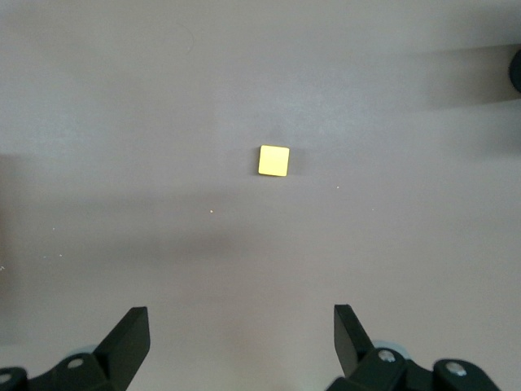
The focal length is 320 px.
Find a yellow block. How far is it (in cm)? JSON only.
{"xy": [273, 156], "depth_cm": 55.4}
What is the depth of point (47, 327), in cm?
64.3
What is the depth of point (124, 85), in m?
0.571
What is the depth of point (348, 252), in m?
0.616
